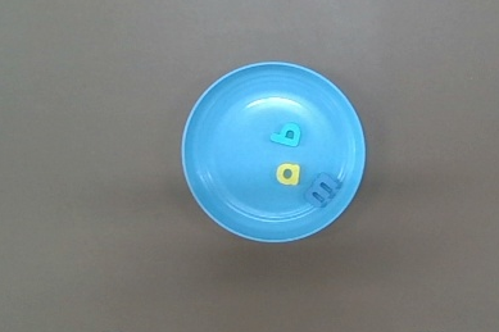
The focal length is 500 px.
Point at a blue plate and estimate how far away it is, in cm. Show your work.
Location: (272, 151)
Edges: (182, 152), (364, 152)
Size in pixels = 364 − 182 = 182 px
Physical size ≈ 19.7 cm
Depth = focal length × physical size ÷ size in pixels = 500 × 19.7 ÷ 182 = 54.1 cm
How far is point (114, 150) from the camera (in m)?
0.557
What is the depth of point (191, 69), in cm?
54.5
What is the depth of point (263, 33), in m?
0.541
